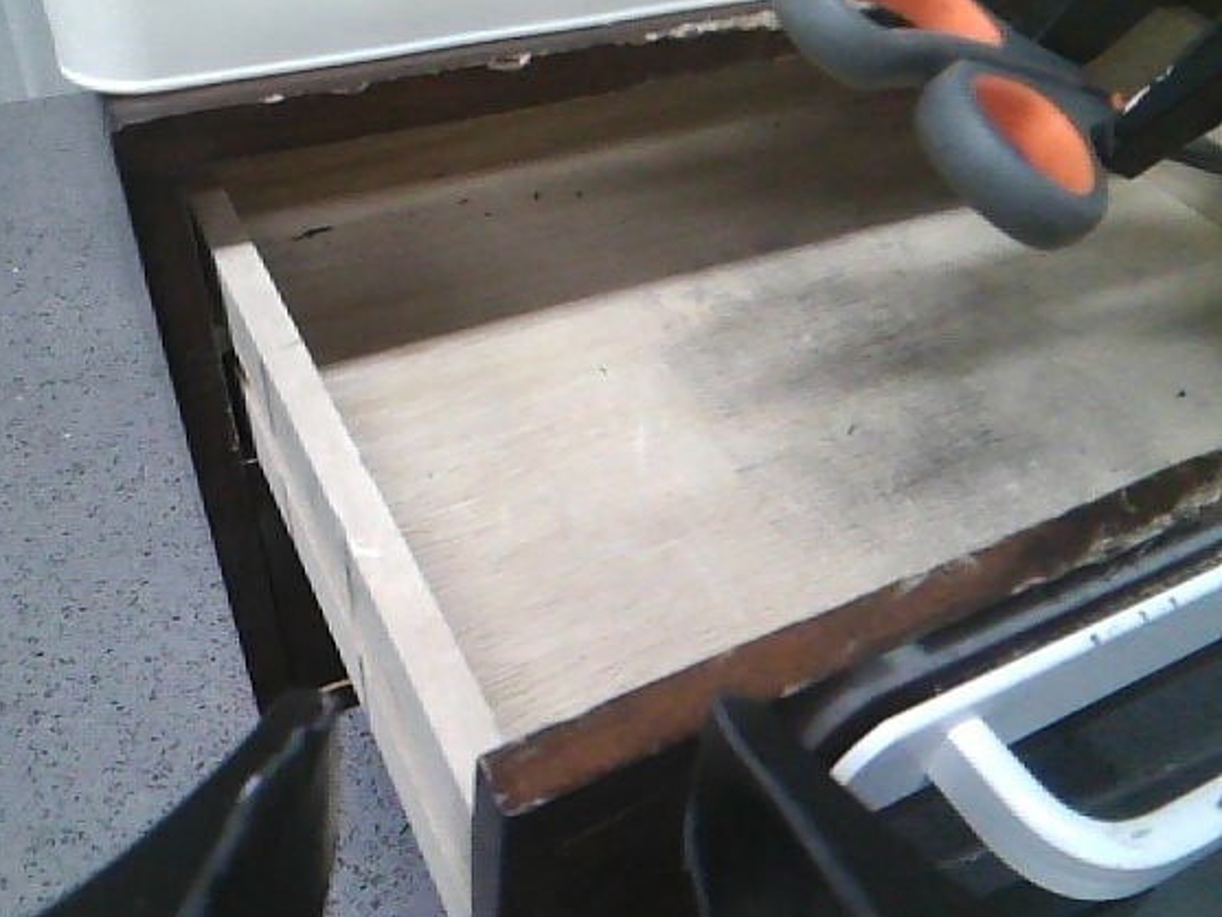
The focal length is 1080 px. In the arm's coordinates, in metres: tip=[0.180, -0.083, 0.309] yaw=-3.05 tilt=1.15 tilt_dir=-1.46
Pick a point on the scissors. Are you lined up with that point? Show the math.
Scissors: at (1014, 126)
Where the gripper would land if lowered straight down: (517, 790)
Offset right in the picture ≈ 0.100 m
Offset up in the picture ≈ 0.146 m
Picture right, in the arm's axes = (cos(yaw), sin(yaw)) = (cos(-3.05), sin(-3.05)) = (-0.996, -0.091)
Picture up, in the arm's axes = (-sin(yaw), cos(yaw)) = (0.091, -0.996)
Move = offset right × picture right + offset up × picture up = 0.100 × (-0.996, -0.091) + 0.146 × (0.091, -0.996) = (-0.086, -0.155) m
Goal = tip + move = (0.180, -0.083) + (-0.086, -0.155) = (0.094, -0.238) m
Distance to move = √((-0.086)² + (-0.155)²) = 0.177 m
Lined up (within 0.02 m)? 0.177 ≥ 0.02, so no
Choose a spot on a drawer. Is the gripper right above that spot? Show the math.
Drawer: at (654, 404)
Where the gripper would land if lowered straight down: (517, 790)
Offset right in the picture ≈ 0.037 m
Offset up in the picture ≈ 0.158 m
Picture right, in the arm's axes = (cos(yaw), sin(yaw)) = (cos(-3.05), sin(-3.05)) = (-0.996, -0.091)
Picture up, in the arm's axes = (-sin(yaw), cos(yaw)) = (0.091, -0.996)
Move = offset right × picture right + offset up × picture up = 0.037 × (-0.996, -0.091) + 0.158 × (0.091, -0.996) = (-0.022, -0.161) m
Goal = tip + move = (0.180, -0.083) + (-0.022, -0.161) = (0.158, -0.244) m
Distance to move = √((-0.022)² + (-0.161)²) = 0.162 m
Lined up (within 0.02 m)? 0.162 ≥ 0.02, so no
